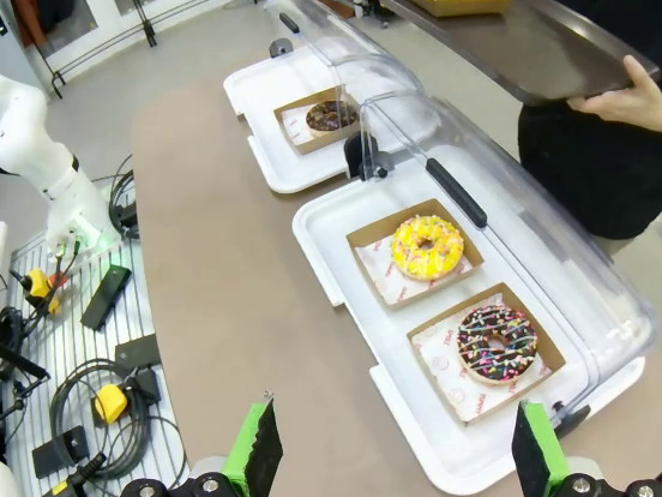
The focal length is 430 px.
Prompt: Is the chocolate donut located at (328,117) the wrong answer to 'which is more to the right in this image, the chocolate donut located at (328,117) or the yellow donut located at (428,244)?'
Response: yes

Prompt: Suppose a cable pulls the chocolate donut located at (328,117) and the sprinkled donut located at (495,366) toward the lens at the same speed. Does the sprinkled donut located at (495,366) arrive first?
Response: yes

